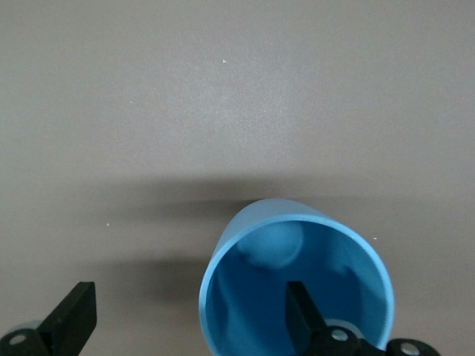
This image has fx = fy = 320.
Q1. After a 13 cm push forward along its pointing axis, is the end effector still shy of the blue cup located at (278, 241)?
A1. no

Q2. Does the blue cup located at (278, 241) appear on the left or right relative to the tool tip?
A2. right

